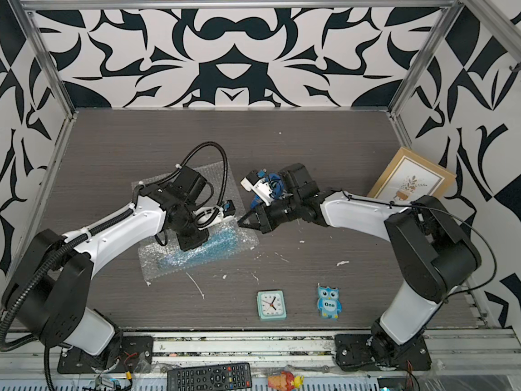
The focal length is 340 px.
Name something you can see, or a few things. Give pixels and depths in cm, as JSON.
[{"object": "small teal alarm clock", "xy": [271, 302], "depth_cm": 80.6}, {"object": "blue owl figurine", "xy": [329, 303], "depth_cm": 81.1}]
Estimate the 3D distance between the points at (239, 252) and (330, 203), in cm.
31.2
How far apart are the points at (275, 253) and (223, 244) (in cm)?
14.8
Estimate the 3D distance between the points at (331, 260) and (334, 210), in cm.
29.0
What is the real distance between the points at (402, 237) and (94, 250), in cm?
43.3
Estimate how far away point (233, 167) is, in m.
1.054
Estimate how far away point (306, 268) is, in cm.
87.9
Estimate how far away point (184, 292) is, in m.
0.843
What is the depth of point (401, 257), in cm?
51.1
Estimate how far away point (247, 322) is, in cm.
80.3
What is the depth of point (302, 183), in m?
0.761
